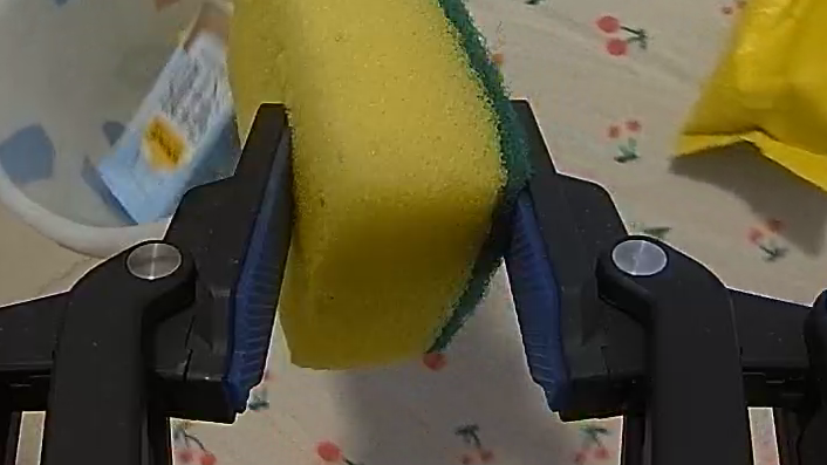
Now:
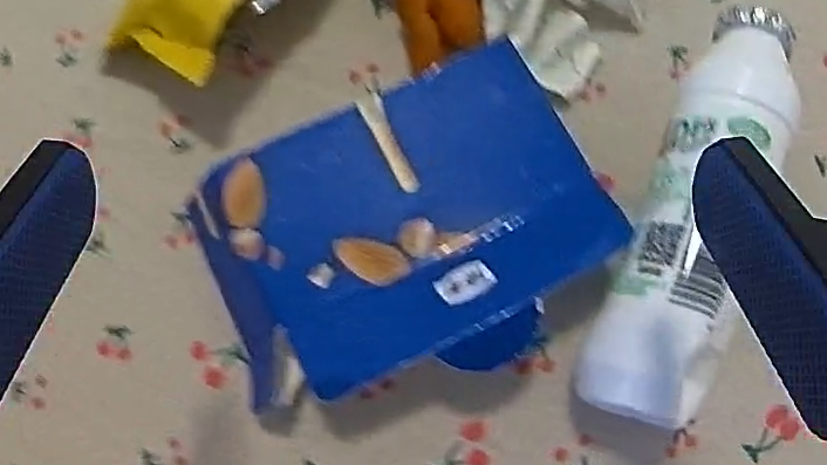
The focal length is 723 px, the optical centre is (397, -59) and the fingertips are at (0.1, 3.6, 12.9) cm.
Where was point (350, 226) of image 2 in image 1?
out of view
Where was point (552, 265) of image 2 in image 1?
out of view
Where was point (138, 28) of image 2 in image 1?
[747, 130]
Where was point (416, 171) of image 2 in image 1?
out of view
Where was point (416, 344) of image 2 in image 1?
out of view
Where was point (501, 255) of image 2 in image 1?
out of view
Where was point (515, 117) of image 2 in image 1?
out of view
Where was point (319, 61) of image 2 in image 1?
out of view
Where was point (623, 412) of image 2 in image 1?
out of view
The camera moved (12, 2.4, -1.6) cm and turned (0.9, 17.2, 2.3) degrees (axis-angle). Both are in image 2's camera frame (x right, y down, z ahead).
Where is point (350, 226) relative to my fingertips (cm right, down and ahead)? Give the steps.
In image 1: out of view, so can't triangulate
Depth: about 17.1 cm
Right of the camera: about -1.2 cm
Down from the camera: about 7.1 cm
From the fingertips = (right, down, depth) - fingertips = (-1.2, 7.1, 17.1) - (0.1, 3.6, 12.9) = (-1.3, 3.5, 4.2) cm
Would the fingertips close on that exact spot? no
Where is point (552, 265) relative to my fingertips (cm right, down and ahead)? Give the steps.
In image 1: out of view, so can't triangulate
Depth: about 15.8 cm
Right of the camera: about 3.7 cm
Down from the camera: about 7.8 cm
From the fingertips = (right, down, depth) - fingertips = (3.7, 7.8, 15.8) - (0.1, 3.6, 12.9) = (3.6, 4.2, 2.9) cm
Would the fingertips close on that exact spot? no
